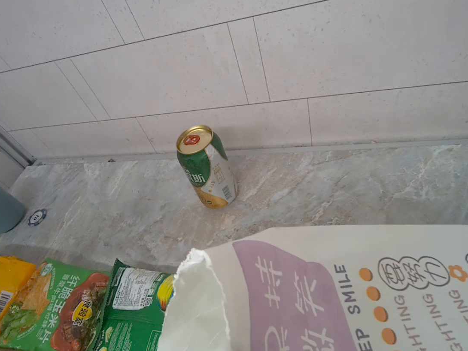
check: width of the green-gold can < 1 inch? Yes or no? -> No
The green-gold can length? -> About 4.7 inches
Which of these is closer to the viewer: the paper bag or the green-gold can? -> The paper bag
